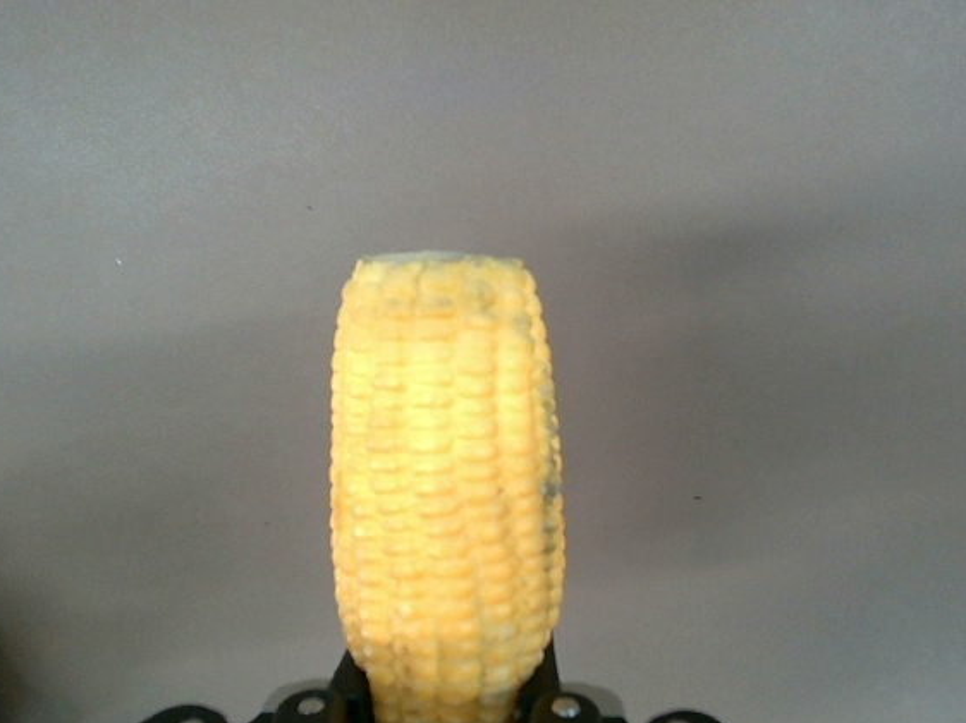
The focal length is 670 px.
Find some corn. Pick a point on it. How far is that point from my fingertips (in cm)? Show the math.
Where the fingertips would meet: pixel (459, 656), depth ≈ 16.4 cm
Corn: pixel (447, 505), depth ≈ 11.6 cm
Ahead = object depth - fingertip depth = 11.6 - 16.4 = -4.8 cm
Right of the fingertips ≈ 0.1 cm
Down from the fingertips ≈ -4.4 cm
Straight-line distance = sqrt(ahead^2 + right^2 + down^2) = sqrt((-4.8)^2 + 0.1^2 + (-4.4)^2) = 6.5 cm
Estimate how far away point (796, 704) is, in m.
0.39
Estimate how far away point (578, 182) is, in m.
0.28
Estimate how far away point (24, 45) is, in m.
0.25
